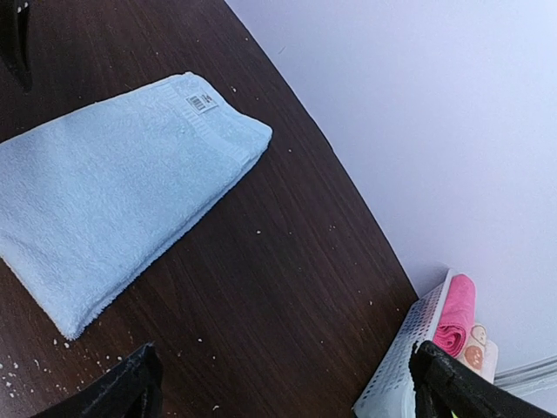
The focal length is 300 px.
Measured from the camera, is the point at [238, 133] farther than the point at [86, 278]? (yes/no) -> Yes.
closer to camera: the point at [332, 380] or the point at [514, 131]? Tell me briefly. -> Looks like the point at [332, 380].
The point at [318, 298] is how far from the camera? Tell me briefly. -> Maybe 37 centimeters.
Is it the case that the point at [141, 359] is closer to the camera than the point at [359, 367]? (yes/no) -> Yes.
